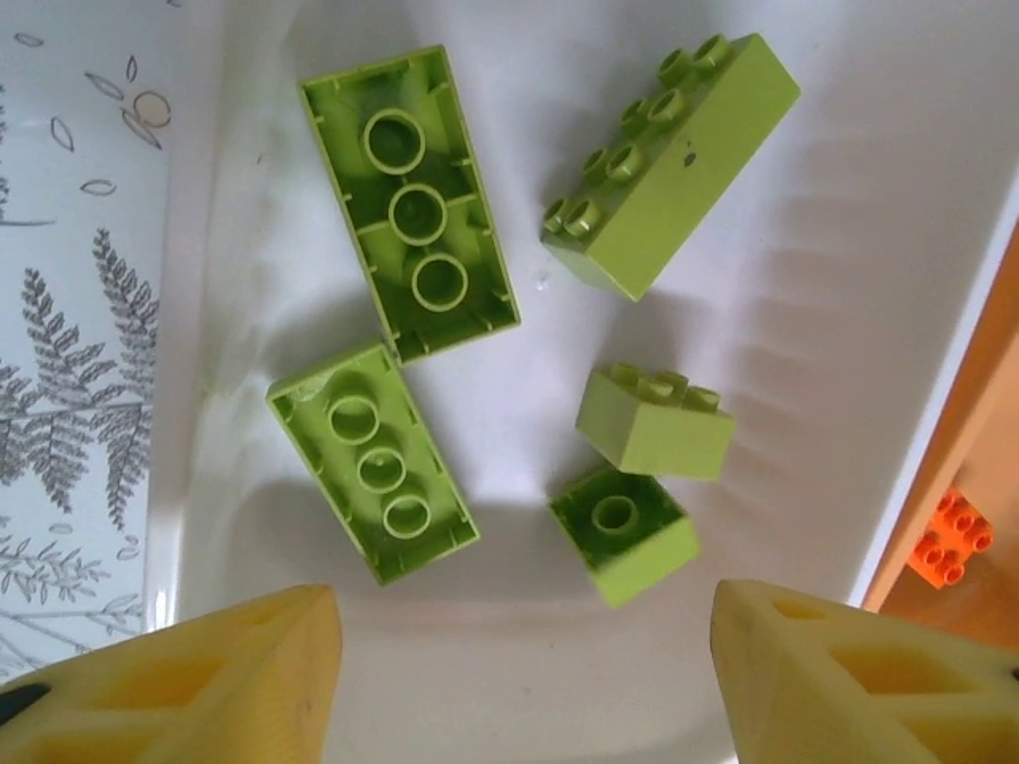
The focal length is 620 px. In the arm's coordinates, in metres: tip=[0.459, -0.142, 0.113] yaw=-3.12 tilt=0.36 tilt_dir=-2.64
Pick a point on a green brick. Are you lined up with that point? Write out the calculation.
Green brick: pixel (688, 139)
Going straight down, the gripper lands at: (430, 434)
Offset right in the image ~ 0.060 m
Offset up in the image ~ 0.072 m
Image right, in the arm's axes = (cos(yaw), sin(yaw)) = (cos(-3.12), sin(-3.12)) = (-1.000, -0.022)
Image up, in the arm's axes = (-sin(yaw), cos(yaw)) = (0.022, -1.000)
Move = offset right * image right + offset up * image up = 0.060 * (-1.000, -0.022) + 0.072 * (0.022, -1.000) = (-0.058, -0.073) m
Target = tip + move = (0.459, -0.142) + (-0.058, -0.073) = (0.401, -0.215) m
Length of the move = sqrt((-0.058)**2 + (-0.073)**2) = 0.093 m
Lined up (within 0.02 m)? 0.093 >= 0.02, so no
